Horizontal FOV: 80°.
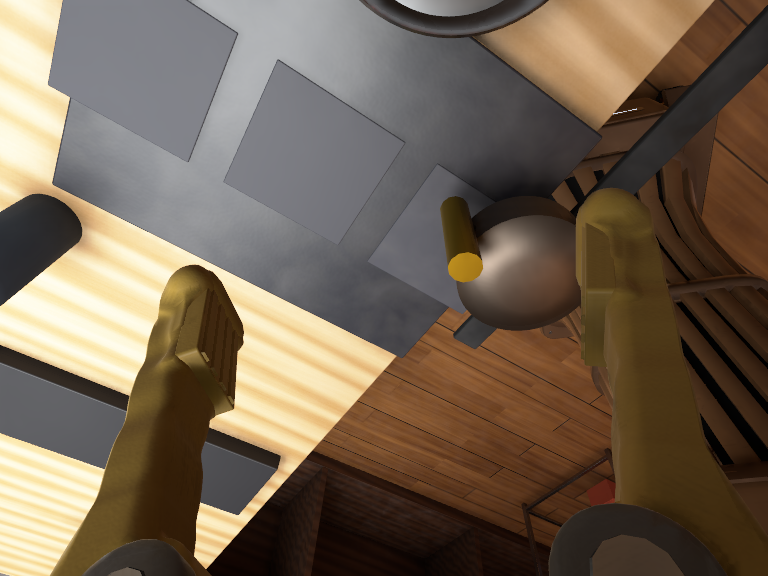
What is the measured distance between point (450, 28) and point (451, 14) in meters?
0.03

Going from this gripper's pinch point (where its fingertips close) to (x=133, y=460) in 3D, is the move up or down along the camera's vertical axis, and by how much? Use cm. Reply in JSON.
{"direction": "down", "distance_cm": 3.7}

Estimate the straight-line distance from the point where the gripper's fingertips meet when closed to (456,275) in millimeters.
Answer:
159

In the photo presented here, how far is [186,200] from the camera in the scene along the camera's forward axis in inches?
15.55

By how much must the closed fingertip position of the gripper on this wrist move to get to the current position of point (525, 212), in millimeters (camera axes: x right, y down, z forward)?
(93, -46, 175)

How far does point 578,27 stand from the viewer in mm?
321

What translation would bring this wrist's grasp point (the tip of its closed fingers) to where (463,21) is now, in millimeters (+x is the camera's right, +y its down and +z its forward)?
(47, -161, 151)

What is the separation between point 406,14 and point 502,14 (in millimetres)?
58

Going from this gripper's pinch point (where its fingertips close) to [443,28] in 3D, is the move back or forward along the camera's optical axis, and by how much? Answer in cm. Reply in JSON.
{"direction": "forward", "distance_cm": 14.0}

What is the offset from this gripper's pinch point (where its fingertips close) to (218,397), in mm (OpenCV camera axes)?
(-44, 33, -22)

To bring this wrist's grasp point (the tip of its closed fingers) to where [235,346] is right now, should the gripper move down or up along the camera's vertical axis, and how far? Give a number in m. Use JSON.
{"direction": "down", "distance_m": 0.023}

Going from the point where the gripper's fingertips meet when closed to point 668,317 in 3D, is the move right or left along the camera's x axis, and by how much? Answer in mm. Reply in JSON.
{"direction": "right", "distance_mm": 48}

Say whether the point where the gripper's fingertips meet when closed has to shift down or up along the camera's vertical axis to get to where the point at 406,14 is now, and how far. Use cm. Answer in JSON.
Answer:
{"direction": "up", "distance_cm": 16.4}

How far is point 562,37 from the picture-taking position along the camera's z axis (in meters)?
0.33

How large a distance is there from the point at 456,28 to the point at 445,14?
1.30 inches

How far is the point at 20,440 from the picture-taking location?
2.051 ft

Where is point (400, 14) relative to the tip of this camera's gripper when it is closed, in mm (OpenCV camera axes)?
(7, -161, 144)

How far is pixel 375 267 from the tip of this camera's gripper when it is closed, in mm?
290

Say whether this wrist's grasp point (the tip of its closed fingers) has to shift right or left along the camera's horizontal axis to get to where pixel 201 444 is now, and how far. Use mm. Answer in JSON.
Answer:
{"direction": "left", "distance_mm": 44}

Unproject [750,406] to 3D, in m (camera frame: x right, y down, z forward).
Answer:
(0.410, 0.133, 0.513)
